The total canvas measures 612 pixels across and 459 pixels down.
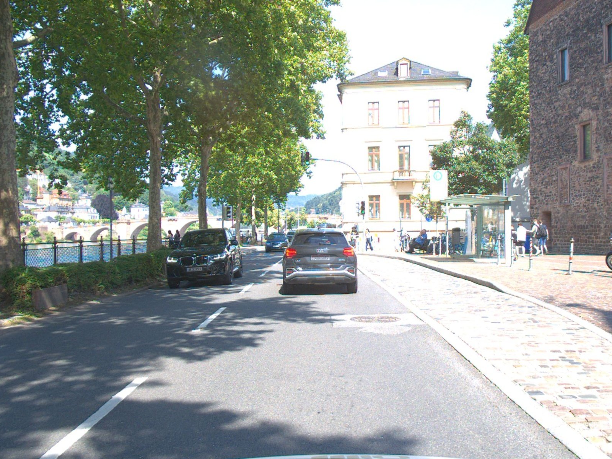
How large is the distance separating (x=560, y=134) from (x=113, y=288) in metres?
29.5

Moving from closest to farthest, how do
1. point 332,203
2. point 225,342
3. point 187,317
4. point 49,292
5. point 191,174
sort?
point 225,342, point 187,317, point 49,292, point 332,203, point 191,174

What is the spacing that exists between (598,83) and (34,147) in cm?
2828

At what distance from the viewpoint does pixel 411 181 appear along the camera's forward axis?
54.3 m

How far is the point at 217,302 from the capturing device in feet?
44.6

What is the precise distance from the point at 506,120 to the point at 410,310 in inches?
2264

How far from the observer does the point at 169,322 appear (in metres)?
10.9

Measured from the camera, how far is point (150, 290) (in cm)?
1841

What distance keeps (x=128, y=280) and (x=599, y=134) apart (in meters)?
26.3

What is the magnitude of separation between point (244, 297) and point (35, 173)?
16016 mm

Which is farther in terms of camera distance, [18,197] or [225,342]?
[18,197]

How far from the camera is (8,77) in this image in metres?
13.6

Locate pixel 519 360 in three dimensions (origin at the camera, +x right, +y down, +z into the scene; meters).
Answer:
(2.39, 1.41, 6.86)

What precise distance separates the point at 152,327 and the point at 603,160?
29.2 m

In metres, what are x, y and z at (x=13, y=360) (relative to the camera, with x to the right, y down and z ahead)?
(-3.80, 1.61, 8.17)

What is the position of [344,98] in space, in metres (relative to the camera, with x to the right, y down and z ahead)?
(3.50, -11.20, 55.28)

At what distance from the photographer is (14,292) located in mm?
12820

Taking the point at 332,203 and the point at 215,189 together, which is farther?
the point at 215,189

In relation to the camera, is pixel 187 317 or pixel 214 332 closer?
pixel 214 332

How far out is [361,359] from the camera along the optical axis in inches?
282

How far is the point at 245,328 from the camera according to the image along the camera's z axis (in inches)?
381

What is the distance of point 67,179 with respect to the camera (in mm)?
26737

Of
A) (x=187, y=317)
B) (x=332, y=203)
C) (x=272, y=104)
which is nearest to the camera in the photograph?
(x=187, y=317)
